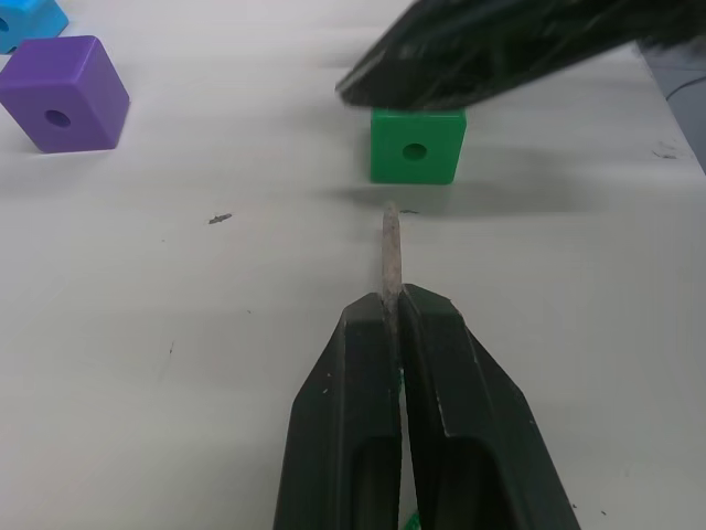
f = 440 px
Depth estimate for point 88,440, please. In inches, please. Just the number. 4.1
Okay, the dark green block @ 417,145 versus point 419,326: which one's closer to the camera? point 419,326
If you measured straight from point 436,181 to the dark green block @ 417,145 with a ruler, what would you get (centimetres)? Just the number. 1.6
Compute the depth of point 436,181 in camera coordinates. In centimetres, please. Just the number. 14.5
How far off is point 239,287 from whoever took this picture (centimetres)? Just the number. 12.6
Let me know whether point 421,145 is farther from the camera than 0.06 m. yes
